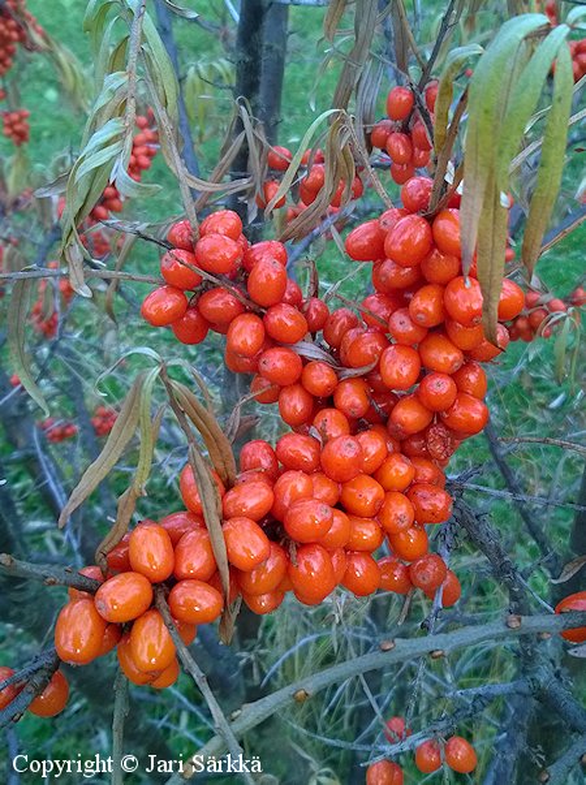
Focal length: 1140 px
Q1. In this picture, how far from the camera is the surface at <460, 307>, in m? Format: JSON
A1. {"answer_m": 0.208}

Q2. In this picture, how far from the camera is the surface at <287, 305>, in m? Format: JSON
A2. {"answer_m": 0.229}

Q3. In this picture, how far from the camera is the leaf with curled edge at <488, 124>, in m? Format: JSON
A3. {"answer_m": 0.175}

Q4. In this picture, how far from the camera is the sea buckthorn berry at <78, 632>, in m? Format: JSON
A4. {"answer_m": 0.200}

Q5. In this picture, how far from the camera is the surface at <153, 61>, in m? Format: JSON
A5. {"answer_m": 0.233}

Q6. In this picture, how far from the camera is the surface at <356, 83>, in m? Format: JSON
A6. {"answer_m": 0.283}

